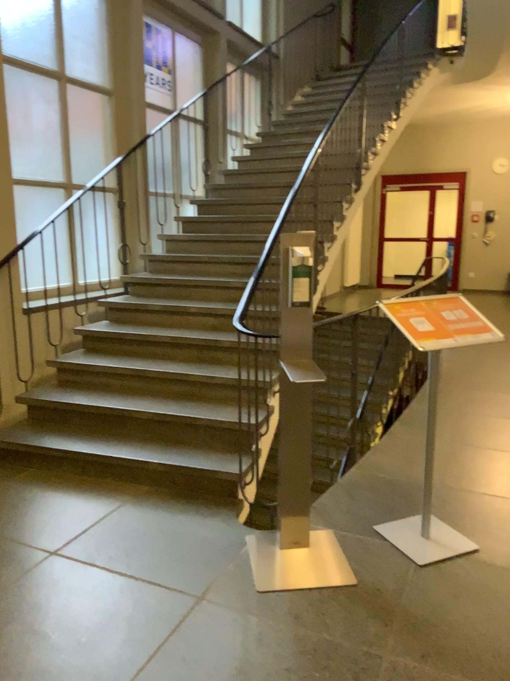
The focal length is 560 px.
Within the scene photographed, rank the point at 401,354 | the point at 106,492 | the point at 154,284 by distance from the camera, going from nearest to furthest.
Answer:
the point at 106,492 → the point at 401,354 → the point at 154,284

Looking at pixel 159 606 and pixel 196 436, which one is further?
pixel 196 436

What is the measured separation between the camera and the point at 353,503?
2820 mm

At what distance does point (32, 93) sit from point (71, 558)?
310 centimetres

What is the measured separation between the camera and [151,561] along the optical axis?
2.32 metres

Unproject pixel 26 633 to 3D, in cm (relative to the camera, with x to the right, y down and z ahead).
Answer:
(-77, 102, 191)

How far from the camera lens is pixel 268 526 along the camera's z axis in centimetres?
269

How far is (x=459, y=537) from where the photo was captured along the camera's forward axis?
2.50m

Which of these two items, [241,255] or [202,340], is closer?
[202,340]

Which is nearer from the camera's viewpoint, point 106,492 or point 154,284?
point 106,492

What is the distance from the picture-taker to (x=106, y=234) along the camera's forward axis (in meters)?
4.42

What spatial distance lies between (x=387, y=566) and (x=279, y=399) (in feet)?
2.66

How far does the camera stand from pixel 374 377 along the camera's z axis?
348 centimetres

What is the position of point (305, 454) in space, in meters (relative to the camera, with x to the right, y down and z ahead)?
(0.22, 0.51, 2.36)

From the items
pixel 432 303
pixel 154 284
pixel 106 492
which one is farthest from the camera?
pixel 154 284

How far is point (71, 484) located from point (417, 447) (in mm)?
2103

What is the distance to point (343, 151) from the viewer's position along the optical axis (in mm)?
4676

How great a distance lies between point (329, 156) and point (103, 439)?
9.62ft

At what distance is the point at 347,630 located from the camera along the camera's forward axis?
6.33 ft

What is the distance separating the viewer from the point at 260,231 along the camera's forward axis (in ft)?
15.6

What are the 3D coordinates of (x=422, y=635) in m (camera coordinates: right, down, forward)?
(0.57, 1.03, 1.91)

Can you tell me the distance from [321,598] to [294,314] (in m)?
1.08

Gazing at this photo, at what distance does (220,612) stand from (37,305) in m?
2.55
